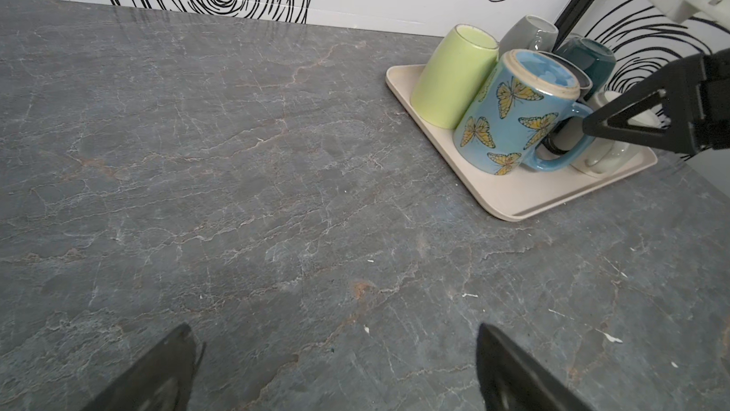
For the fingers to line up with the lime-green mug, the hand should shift 14.2 cm to the right.
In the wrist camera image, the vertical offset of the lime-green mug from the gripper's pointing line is 0.6 cm up.
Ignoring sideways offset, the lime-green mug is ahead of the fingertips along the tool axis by 31.8 cm.
